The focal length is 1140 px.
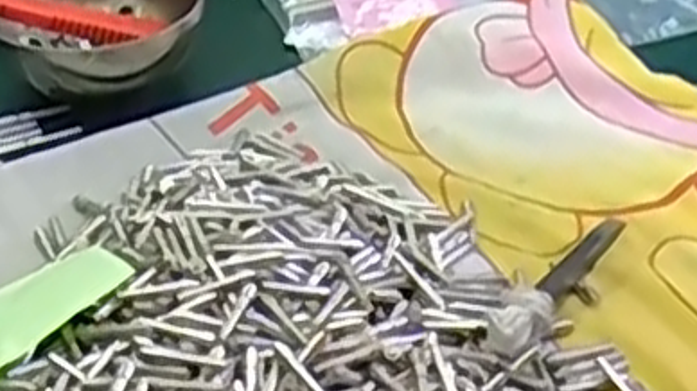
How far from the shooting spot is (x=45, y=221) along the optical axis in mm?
480

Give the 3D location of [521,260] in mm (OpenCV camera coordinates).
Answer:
(70, 26, 463)

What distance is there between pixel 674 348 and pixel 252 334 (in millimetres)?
154

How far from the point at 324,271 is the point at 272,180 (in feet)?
0.237

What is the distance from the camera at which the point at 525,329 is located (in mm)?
401

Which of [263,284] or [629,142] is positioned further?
[629,142]

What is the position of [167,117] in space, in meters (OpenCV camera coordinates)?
(-0.085, -0.037, 0.534)

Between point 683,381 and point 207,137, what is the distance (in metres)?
0.241

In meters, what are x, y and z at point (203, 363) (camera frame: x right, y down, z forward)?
(-0.047, 0.055, 0.372)

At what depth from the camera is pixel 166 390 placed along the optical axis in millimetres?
365

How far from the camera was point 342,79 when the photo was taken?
55.5 centimetres

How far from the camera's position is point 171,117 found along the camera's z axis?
21.02 inches

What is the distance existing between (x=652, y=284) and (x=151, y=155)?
0.742ft

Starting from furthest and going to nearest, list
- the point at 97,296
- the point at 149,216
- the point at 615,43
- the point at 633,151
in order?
the point at 615,43
the point at 633,151
the point at 149,216
the point at 97,296

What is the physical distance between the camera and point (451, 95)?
55.3cm

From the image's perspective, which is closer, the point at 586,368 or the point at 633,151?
the point at 586,368

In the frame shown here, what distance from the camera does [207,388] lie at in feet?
1.194

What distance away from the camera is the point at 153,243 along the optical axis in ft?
1.399

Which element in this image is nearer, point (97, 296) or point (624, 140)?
point (97, 296)

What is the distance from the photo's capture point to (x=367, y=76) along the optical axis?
0.557 metres

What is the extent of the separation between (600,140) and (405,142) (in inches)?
3.56

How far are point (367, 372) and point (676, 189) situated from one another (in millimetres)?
182

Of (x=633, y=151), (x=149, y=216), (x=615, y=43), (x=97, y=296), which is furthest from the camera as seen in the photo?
(x=615, y=43)
